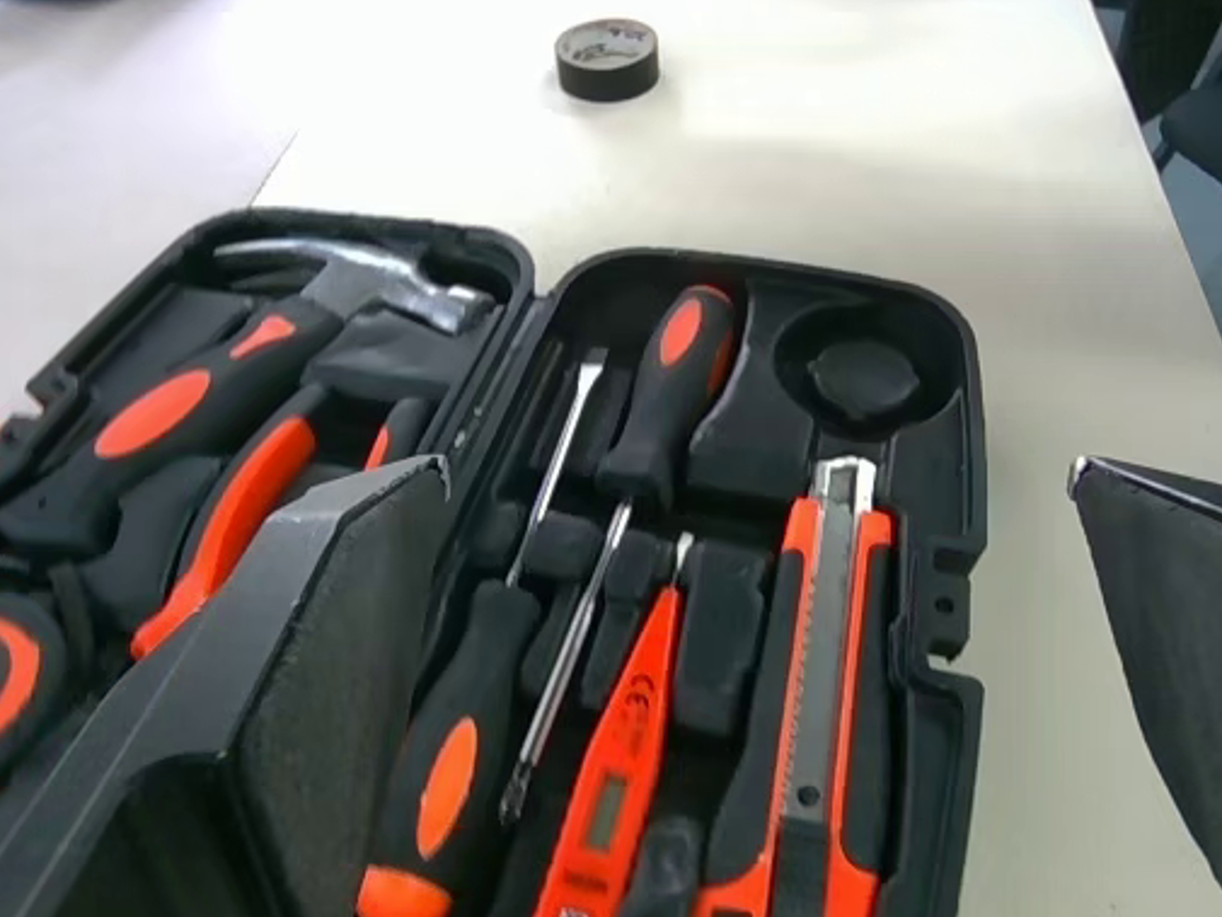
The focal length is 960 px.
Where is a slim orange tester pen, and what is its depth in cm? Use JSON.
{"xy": [611, 787], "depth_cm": 21.3}
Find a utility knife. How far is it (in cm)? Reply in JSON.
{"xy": [814, 702], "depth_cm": 22.1}
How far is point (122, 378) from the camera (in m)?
0.302
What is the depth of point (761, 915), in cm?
19.2
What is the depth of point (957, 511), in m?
0.258
